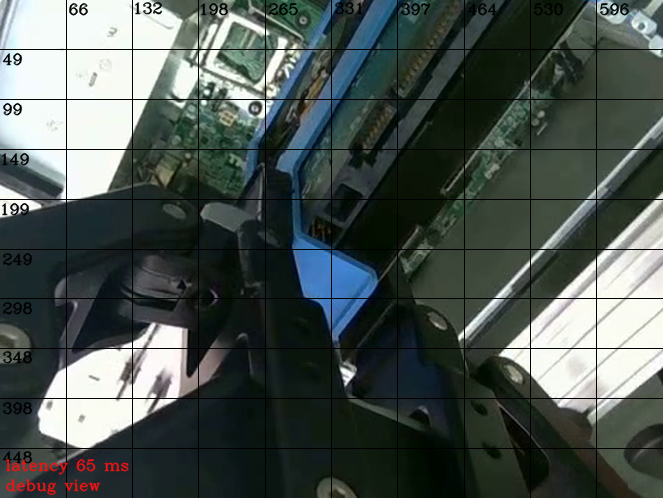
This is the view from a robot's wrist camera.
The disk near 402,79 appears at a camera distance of 4.6 inches.
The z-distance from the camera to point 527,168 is 16.7 inches.
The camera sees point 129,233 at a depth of 3.7 inches.
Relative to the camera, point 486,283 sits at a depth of 14.6 inches.
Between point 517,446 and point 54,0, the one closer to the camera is point 517,446.
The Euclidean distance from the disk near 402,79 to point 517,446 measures 3.0 inches.
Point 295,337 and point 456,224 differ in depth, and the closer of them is point 295,337.
